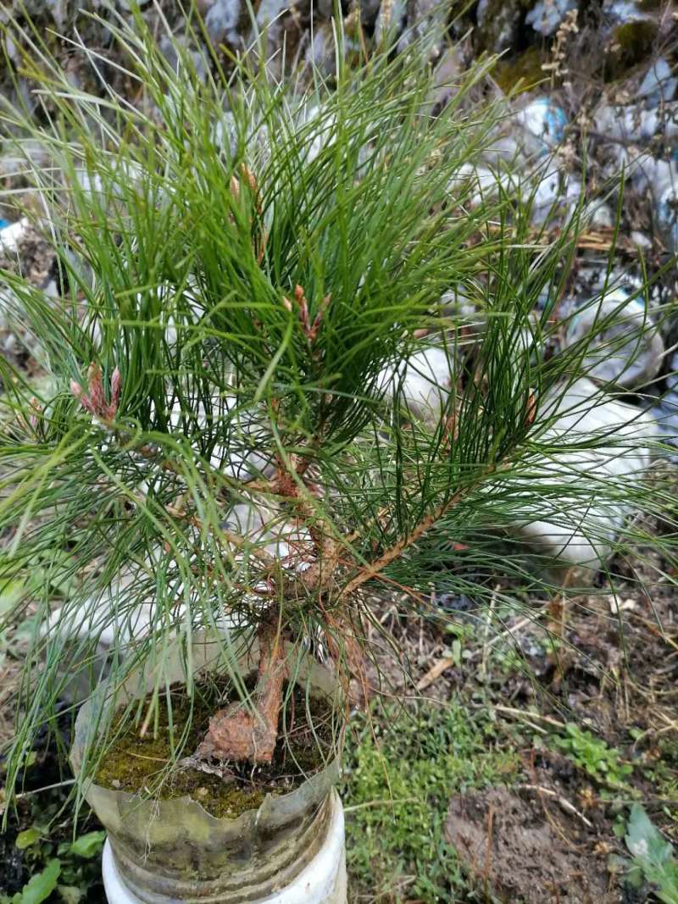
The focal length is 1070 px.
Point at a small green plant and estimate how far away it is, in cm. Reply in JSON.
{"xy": [594, 756], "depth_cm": 96.7}
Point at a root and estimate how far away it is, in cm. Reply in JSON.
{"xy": [257, 720], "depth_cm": 59.5}
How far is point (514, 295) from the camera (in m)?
0.477
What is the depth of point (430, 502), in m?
0.539
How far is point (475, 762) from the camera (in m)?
0.968
